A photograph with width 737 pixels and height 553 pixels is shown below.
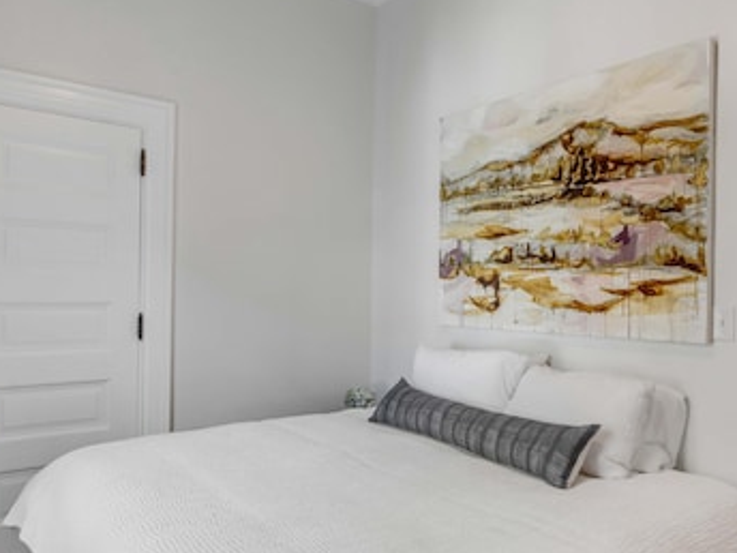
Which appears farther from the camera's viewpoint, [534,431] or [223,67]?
[223,67]

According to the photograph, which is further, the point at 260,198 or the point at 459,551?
the point at 260,198

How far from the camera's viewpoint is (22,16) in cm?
274

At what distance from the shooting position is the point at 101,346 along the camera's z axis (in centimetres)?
290

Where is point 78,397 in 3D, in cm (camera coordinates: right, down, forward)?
(-127, 54, 285)

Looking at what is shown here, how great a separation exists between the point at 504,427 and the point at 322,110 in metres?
2.19

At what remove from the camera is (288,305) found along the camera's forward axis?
11.3ft

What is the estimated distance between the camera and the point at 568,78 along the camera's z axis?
2612 millimetres

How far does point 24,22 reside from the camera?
2.75 m

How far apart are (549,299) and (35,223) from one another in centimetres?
221

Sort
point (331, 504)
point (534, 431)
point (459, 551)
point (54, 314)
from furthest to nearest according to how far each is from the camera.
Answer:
point (54, 314), point (534, 431), point (331, 504), point (459, 551)

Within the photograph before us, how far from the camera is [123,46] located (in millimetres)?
2975

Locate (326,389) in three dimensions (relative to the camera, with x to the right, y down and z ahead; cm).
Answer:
(-23, 65, 358)

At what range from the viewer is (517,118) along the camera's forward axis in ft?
9.25

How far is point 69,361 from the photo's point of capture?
2.83m

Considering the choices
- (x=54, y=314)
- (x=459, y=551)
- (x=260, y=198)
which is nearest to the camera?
(x=459, y=551)

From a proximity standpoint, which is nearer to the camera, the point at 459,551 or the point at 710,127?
the point at 459,551

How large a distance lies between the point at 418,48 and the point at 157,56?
136 centimetres

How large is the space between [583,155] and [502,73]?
0.68m

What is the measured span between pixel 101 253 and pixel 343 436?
1381 mm

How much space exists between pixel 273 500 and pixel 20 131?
6.40 ft

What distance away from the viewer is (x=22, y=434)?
8.95 ft

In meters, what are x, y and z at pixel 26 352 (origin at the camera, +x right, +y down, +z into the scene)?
(-1.42, 0.32, 2.73)
